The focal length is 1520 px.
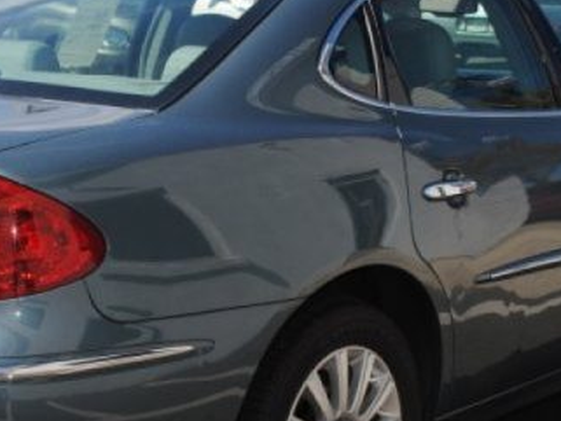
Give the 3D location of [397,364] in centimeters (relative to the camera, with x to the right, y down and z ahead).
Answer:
(30, 40, 396)

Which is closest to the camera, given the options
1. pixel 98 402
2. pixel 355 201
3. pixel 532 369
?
pixel 98 402

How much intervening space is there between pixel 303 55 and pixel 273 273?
27.7 inches

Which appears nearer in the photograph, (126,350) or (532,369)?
(126,350)

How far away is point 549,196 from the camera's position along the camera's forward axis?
453 centimetres

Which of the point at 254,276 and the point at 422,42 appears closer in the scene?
the point at 254,276

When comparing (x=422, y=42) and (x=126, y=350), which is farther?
(x=422, y=42)

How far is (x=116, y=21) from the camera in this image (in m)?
4.26

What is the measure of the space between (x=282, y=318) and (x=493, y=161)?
3.44 feet

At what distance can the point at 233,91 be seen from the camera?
149 inches

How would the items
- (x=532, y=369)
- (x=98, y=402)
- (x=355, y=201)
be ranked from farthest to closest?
(x=532, y=369) → (x=355, y=201) → (x=98, y=402)

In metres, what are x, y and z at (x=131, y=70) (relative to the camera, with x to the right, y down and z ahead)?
(-0.39, -0.37, 3.99)

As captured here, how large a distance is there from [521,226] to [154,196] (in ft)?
4.61

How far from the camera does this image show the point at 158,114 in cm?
362

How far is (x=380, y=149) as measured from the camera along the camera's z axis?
3.97m

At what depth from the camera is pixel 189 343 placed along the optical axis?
11.1 ft

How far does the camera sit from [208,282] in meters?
3.42

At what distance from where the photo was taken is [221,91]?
3.76 meters

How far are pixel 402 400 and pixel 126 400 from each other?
995 mm

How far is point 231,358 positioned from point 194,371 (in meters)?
0.11

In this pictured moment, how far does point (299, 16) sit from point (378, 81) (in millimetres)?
292

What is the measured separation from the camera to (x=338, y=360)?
3.78m

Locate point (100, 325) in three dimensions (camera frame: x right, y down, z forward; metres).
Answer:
(-0.38, 0.25, 3.24)
